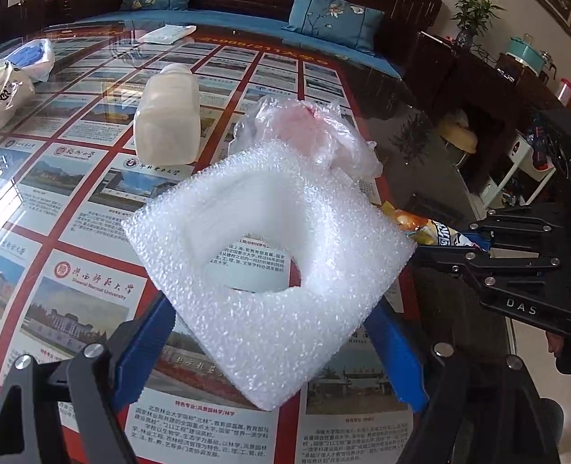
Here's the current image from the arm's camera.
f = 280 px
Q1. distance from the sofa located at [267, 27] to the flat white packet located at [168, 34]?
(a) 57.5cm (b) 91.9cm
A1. (b) 91.9cm

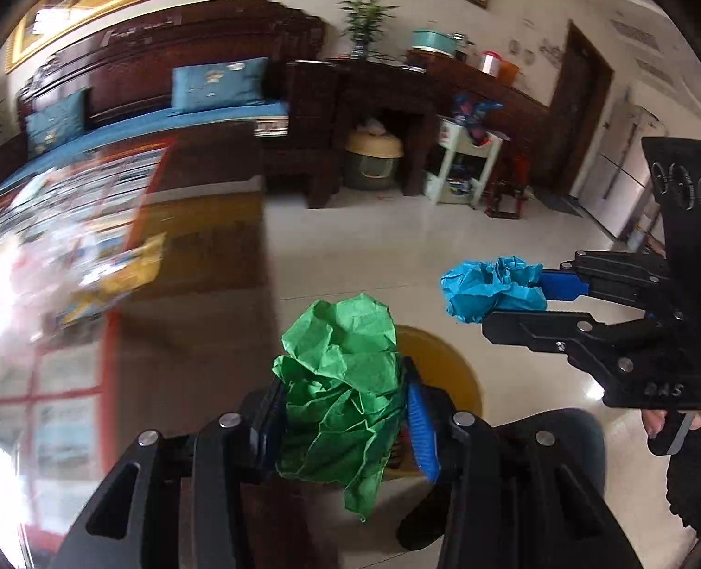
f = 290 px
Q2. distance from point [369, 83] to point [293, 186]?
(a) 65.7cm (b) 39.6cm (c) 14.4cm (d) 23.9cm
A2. (a) 65.7cm

